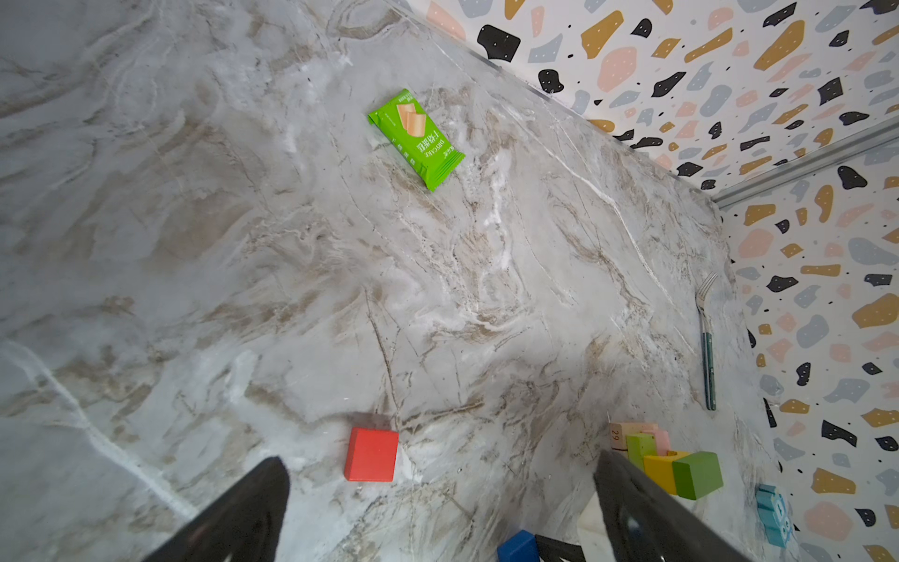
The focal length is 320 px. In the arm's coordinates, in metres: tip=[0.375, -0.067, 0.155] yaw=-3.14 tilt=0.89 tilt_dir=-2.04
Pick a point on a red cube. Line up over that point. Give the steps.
Red cube: pixel (372, 443)
Going straight down, the gripper lands at: (333, 435)
Gap right in the picture ≈ 0.023 m
Gap up in the picture ≈ -0.005 m
Picture right, in the arm's axes = (cos(yaw), sin(yaw)) = (cos(-3.14), sin(-3.14)) = (-1.000, -0.002)
Picture up, in the arm's axes = (-sin(yaw), cos(yaw)) = (0.002, -1.000)
Move = gap right × picture right + gap up × picture up = 0.023 × (-1.000, -0.002) + (-0.005) × (0.002, -1.000) = (-0.023, 0.005) m
Goal = tip + move = (0.375, -0.067) + (-0.023, 0.005) = (0.352, -0.062) m
Distance to move = √((-0.023)² + 0.005²) = 0.024 m
Lined up to begin with (within 0.02 m)? 0.024 ≥ 0.02, so no
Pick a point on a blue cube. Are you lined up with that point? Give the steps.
Blue cube: pixel (526, 543)
Going straight down, the gripper lands at: (333, 435)
Gap right in the picture ≈ 0.156 m
Gap up in the picture ≈ -0.082 m
Picture right, in the arm's axes = (cos(yaw), sin(yaw)) = (cos(-3.14), sin(-3.14)) = (-1.000, -0.002)
Picture up, in the arm's axes = (-sin(yaw), cos(yaw)) = (0.002, -1.000)
Move = gap right × picture right + gap up × picture up = 0.156 × (-1.000, -0.002) + (-0.082) × (0.002, -1.000) = (-0.156, 0.082) m
Goal = tip + move = (0.375, -0.067) + (-0.156, 0.082) = (0.219, 0.015) m
Distance to move = √((-0.156)² + 0.082²) = 0.176 m
Lined up (within 0.02 m)? 0.176 ≥ 0.02, so no
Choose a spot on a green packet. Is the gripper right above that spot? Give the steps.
Green packet: pixel (401, 120)
Going straight down, the gripper lands at: (333, 435)
Gap right in the picture ≈ 0.029 m
Gap up in the picture ≈ 0.246 m
Picture right, in the arm's axes = (cos(yaw), sin(yaw)) = (cos(-3.14), sin(-3.14)) = (-1.000, -0.002)
Picture up, in the arm's axes = (-sin(yaw), cos(yaw)) = (0.002, -1.000)
Move = gap right × picture right + gap up × picture up = 0.029 × (-1.000, -0.002) + 0.246 × (0.002, -1.000) = (-0.029, -0.246) m
Goal = tip + move = (0.375, -0.067) + (-0.029, -0.246) = (0.346, -0.313) m
Distance to move = √((-0.029)² + (-0.246)²) = 0.248 m
Lined up (within 0.02 m)? 0.248 ≥ 0.02, so no
